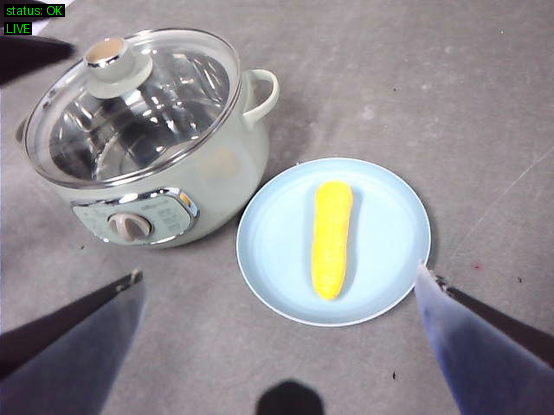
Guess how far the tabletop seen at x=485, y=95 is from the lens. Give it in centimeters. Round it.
around 50 cm
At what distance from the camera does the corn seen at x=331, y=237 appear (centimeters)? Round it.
around 38 cm
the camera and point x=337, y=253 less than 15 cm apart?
no
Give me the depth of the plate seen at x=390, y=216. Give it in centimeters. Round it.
around 42 cm
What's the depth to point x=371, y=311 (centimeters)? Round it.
around 36 cm
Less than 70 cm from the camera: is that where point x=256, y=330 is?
yes
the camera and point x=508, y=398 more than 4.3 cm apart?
yes
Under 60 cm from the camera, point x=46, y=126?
yes
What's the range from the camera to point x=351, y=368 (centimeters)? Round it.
around 35 cm
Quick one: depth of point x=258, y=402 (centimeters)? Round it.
around 35 cm
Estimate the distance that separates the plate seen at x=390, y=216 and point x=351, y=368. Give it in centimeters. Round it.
around 16 cm
